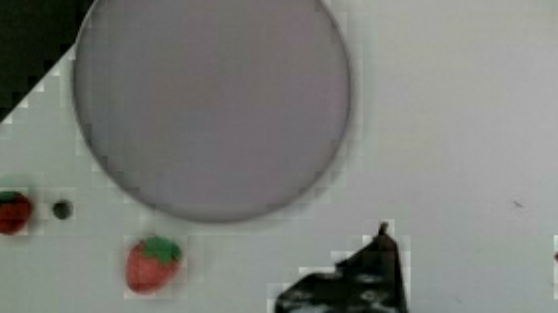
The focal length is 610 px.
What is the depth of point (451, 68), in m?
0.562
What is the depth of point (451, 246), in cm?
55.5
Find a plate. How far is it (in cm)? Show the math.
Position in the image: (210, 80)
Opposite edges: (74, 102), (350, 63)
Apparent size = √((350 - 74)² + (102 - 63)²) = 279 px
Physical size ≈ 23.9 cm
Depth = focal length · physical size / apparent size = 610 · 23.9 / 279 = 52.3 cm
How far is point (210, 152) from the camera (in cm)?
53.5
